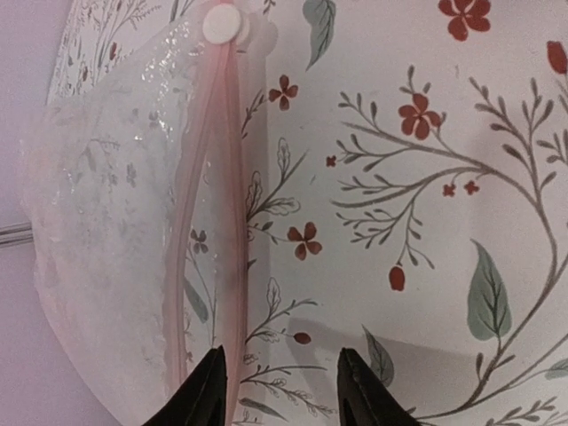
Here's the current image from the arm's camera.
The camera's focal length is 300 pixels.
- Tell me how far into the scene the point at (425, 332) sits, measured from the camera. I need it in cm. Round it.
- 9 centimetres
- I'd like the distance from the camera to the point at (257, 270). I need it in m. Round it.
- 0.13 metres
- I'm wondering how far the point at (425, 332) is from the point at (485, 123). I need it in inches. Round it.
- 3 inches
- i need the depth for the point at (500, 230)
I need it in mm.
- 69 millimetres
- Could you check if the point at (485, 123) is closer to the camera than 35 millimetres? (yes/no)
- no
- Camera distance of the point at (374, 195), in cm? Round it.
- 9 centimetres
